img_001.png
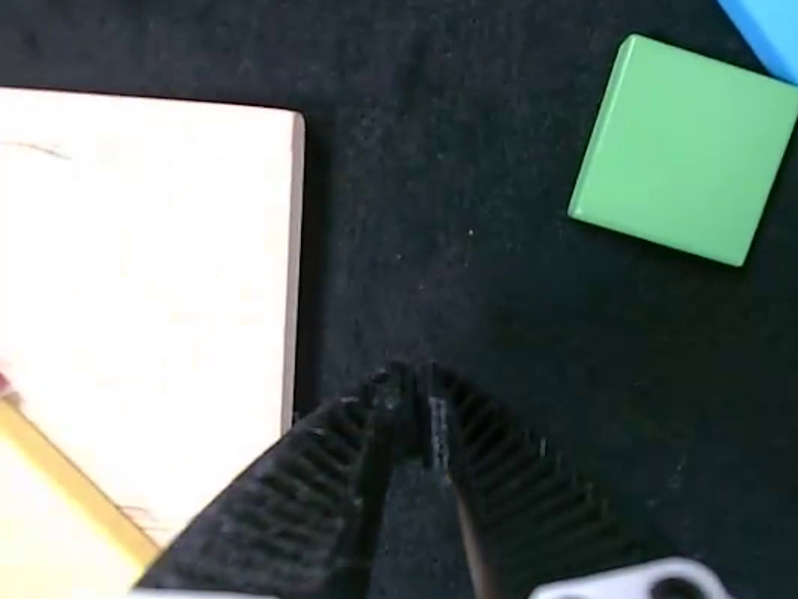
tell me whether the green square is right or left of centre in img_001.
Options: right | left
right
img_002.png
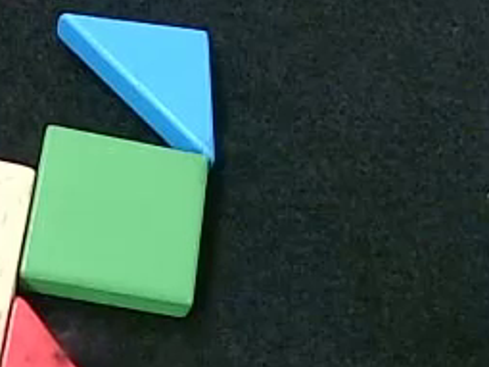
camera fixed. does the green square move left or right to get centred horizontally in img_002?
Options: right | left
right
